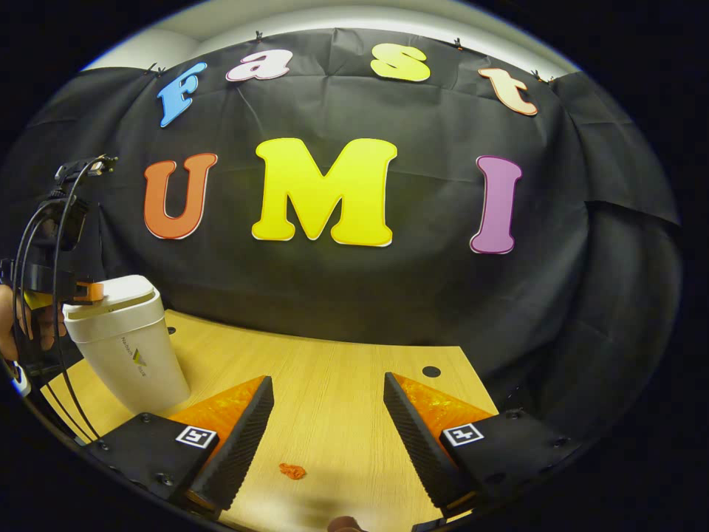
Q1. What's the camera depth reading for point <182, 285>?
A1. 0.651 m

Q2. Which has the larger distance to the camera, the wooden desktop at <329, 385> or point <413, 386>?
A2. The wooden desktop at <329, 385>

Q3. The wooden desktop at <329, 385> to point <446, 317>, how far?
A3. 0.394 m

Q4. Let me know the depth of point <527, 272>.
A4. 0.576 m

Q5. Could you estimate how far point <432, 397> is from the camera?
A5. 0.108 m

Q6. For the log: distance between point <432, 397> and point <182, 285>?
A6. 0.832 m

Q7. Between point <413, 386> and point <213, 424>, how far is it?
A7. 0.113 m

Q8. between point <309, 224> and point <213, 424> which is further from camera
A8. Point <309, 224>

